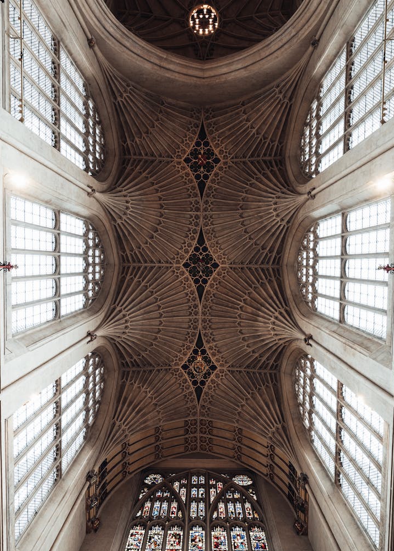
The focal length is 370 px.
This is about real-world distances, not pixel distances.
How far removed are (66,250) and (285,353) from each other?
10336mm

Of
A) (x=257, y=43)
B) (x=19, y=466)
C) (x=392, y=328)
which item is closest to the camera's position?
(x=392, y=328)

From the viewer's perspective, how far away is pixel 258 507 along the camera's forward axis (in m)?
15.9

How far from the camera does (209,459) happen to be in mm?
17978

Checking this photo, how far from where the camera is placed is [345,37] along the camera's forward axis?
11.1 meters

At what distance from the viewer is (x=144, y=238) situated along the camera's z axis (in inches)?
667

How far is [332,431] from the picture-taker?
1267 cm

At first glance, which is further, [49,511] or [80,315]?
[80,315]

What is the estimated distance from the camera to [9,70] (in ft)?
27.2

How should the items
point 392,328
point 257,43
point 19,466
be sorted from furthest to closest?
point 257,43 > point 19,466 > point 392,328

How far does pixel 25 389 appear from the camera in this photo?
30.5ft

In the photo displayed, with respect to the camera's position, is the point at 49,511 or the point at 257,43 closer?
the point at 49,511

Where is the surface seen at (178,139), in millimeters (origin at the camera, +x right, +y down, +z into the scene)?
(-823, -5982, 16229)

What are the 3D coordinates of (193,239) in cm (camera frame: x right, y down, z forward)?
(-15, -166, 1715)

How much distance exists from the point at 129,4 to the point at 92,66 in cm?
510

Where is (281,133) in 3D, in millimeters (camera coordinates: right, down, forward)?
(3634, -6092, 15825)

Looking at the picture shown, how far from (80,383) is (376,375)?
10598mm

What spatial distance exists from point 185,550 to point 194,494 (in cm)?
266

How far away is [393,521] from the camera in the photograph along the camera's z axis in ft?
27.6

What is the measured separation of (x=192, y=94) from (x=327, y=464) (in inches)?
597

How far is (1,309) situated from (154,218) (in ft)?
30.8

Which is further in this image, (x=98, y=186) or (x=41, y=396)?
(x=98, y=186)

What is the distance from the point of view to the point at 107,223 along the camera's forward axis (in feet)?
51.8
